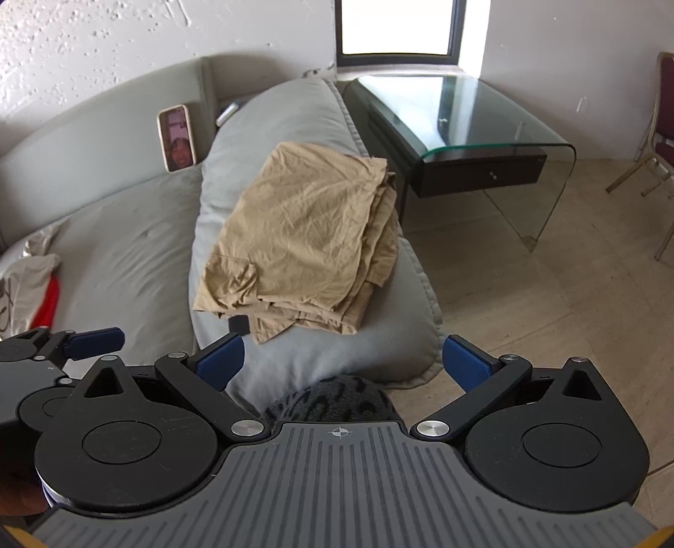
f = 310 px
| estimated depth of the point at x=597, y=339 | 84.2 centimeters |
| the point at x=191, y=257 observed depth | 56.0 centimeters |
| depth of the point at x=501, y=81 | 85.2 centimeters |
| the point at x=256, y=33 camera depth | 59.5 centimeters |
